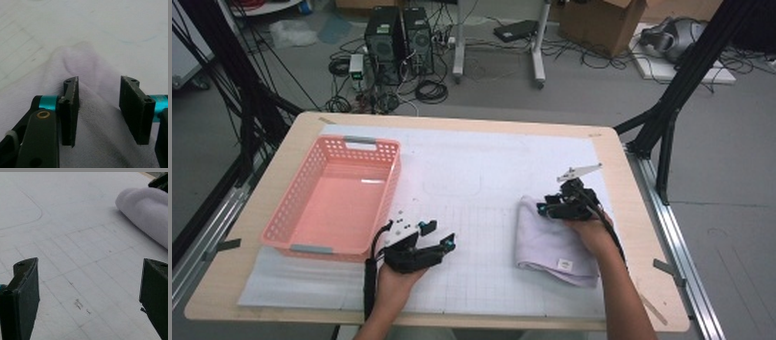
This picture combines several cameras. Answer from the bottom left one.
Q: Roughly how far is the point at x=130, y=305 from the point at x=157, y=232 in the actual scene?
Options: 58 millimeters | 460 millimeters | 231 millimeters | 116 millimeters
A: 116 millimeters
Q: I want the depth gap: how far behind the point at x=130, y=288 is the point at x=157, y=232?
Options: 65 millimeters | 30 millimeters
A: 65 millimeters
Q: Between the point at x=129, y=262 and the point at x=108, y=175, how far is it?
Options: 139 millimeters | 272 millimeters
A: 272 millimeters
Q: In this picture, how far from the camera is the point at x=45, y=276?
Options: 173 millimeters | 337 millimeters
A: 173 millimeters
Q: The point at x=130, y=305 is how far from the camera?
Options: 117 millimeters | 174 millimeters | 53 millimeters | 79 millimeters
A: 174 millimeters
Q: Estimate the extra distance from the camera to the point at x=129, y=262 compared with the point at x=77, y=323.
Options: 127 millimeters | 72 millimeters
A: 72 millimeters
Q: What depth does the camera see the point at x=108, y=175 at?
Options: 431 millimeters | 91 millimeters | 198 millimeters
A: 431 millimeters
